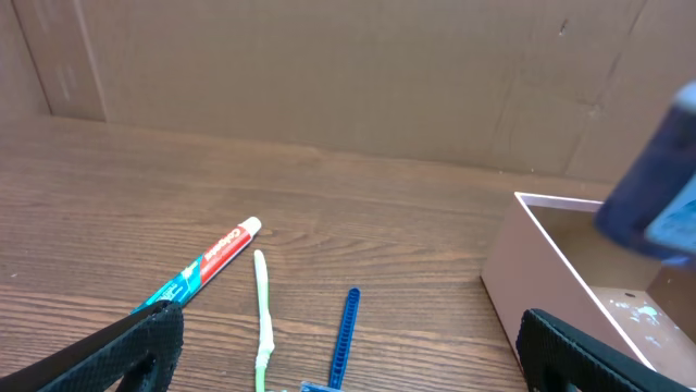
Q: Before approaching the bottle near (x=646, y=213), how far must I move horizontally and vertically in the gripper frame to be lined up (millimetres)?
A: 166 mm right / 21 mm down
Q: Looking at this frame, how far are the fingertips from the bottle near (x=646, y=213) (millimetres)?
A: approximately 194 mm
